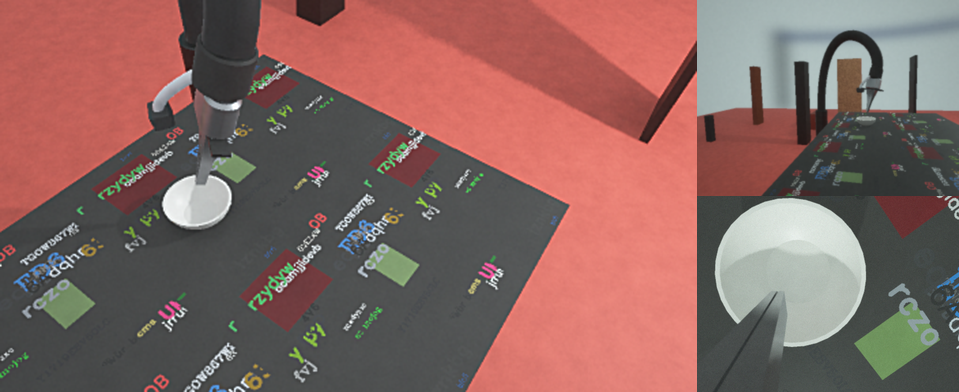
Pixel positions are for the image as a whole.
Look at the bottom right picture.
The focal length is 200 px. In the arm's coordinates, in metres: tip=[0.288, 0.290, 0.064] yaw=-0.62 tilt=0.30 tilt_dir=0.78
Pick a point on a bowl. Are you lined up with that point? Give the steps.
Bowl: at (794, 265)
Spot straight below the gripper: (798, 283)
Offset right in the image ≈ -0.003 m
Offset up in the image ≈ 0.014 m
Image right, in the arm's axes = (cos(yaw), sin(yaw)) = (cos(-0.62), sin(-0.62)) = (0.814, -0.581)
Image up, in the arm's axes = (-sin(yaw), cos(yaw)) = (0.581, 0.814)
Move = offset right × image right + offset up × image up = -0.003 × (0.814, -0.581) + 0.014 × (0.581, 0.814) = (0.006, 0.013) m
Goal = tip + move = (0.288, 0.290) + (0.006, 0.013) = (0.294, 0.303) m
Length of the move = √(0.006² + 0.013²) = 0.014 m
Lined up (within 0.02 m)? 0.014 < 0.02, so yes
